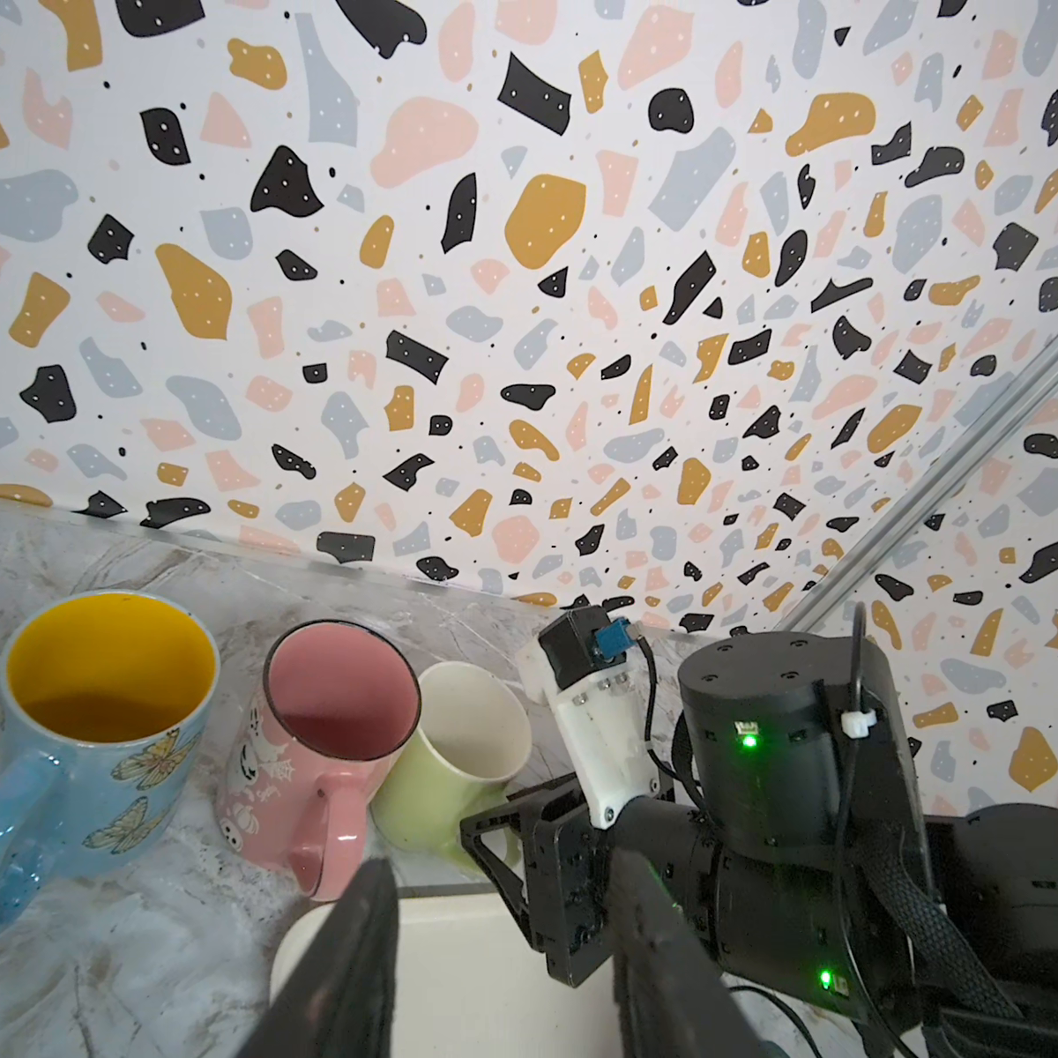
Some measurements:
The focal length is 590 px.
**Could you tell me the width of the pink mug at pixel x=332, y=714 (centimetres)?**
7.6 centimetres

